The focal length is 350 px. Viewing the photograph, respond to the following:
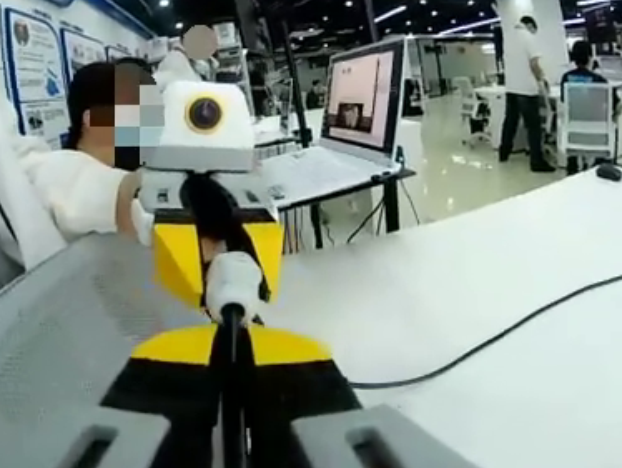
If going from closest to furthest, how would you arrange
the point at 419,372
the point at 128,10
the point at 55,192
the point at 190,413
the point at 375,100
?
the point at 190,413
the point at 55,192
the point at 419,372
the point at 375,100
the point at 128,10

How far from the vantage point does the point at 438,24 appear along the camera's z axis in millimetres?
4752

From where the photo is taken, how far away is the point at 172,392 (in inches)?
2.94

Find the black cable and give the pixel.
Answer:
(235, 437)

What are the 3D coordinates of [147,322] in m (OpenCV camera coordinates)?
(-0.158, 0.094, 0.317)

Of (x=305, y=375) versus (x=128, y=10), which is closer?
(x=305, y=375)

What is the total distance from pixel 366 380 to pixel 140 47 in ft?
15.257

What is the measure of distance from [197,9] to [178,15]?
284 millimetres

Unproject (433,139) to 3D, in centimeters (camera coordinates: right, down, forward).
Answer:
(183.3, -129.1, 477.8)

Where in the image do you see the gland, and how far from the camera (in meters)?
[235, 283], 0.151 meters

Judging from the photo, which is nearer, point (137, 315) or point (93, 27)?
point (137, 315)

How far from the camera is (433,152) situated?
13.758 feet

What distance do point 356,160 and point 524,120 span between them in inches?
126.77

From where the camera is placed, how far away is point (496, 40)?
14.740 ft

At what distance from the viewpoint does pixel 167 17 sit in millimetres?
3873

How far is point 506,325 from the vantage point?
1.359ft

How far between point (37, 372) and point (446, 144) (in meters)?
4.879

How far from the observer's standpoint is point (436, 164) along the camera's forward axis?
372.5 centimetres

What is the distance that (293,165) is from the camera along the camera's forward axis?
2.512ft
